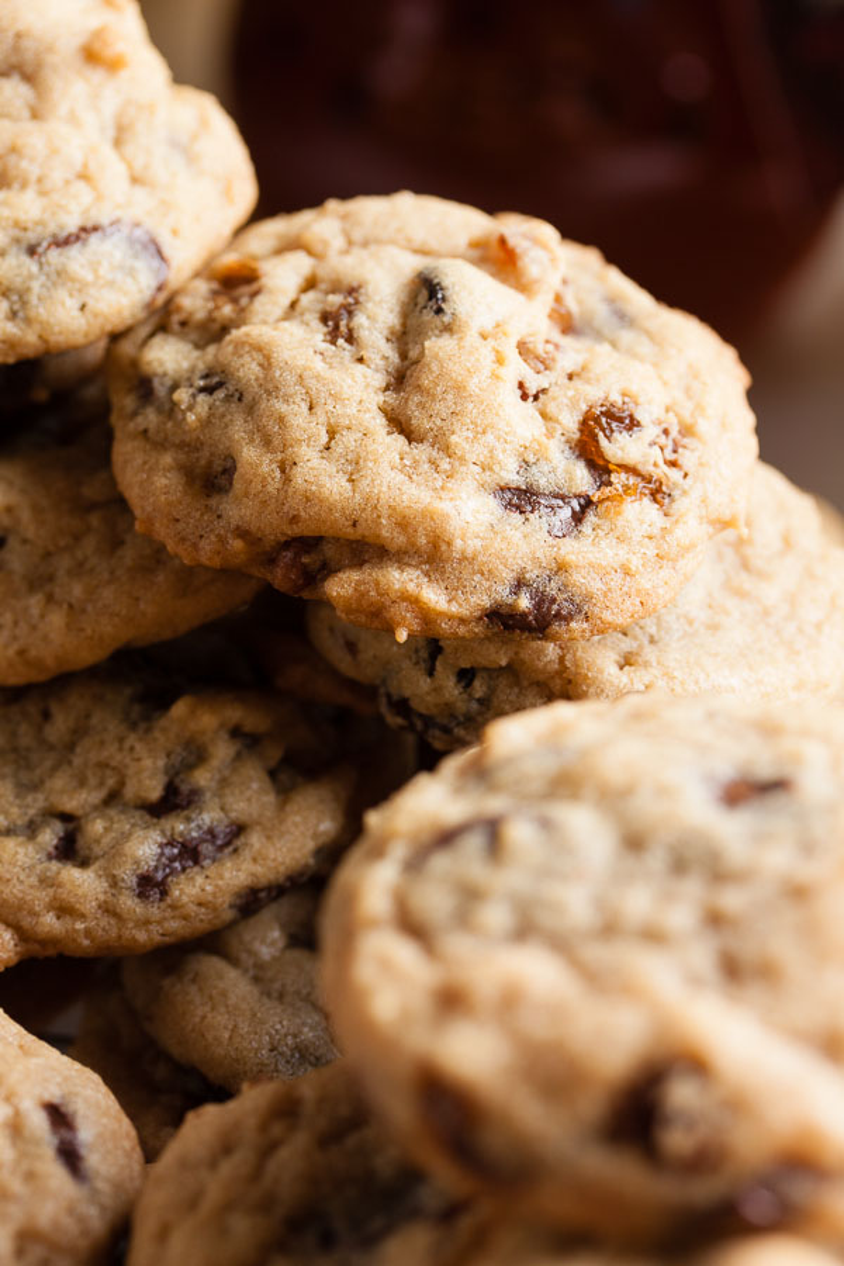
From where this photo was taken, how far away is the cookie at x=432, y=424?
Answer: The depth is 21.4 centimetres.
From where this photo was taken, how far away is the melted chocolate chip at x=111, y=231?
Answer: The depth is 22.5 centimetres.
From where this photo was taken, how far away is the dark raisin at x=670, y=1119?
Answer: The depth is 15.7 centimetres.
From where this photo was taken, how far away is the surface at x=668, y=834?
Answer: The depth is 17.0 centimetres.
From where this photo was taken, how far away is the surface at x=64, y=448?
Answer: The depth is 24.8 centimetres.
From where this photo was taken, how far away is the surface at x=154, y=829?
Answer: The depth is 23.0 centimetres.
